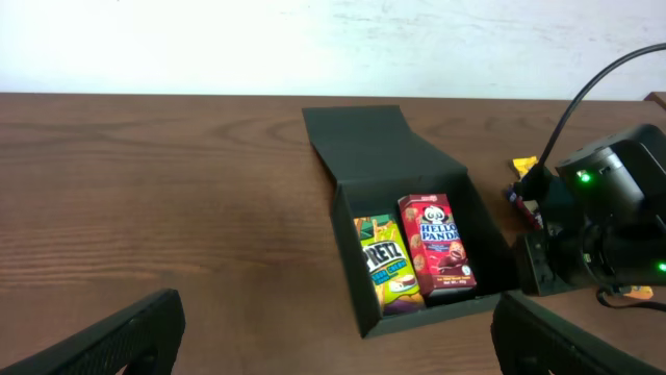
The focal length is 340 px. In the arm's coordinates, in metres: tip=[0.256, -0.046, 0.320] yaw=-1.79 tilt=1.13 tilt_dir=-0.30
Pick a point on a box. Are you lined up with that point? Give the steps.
Box: pixel (385, 166)
Spot straight below the gripper: below the image
Gap right in the image ≈ 0.118 m
Gap up in the image ≈ 0.304 m
Image right, in the arm's axes = (cos(yaw), sin(yaw)) = (cos(-1.79), sin(-1.79)) = (-0.217, -0.976)
Image up, in the arm's axes = (-sin(yaw), cos(yaw)) = (0.976, -0.217)
Move = gap right × image right + gap up × image up = 0.118 × (-0.217, -0.976) + 0.304 × (0.976, -0.217) = (0.271, -0.181) m
Target = tip + move = (0.256, -0.046) + (0.271, -0.181) = (0.527, -0.227) m
Length of the move = √(0.271² + (-0.181)²) = 0.326 m
Lined up (within 0.02 m)? 0.326 ≥ 0.02, so no
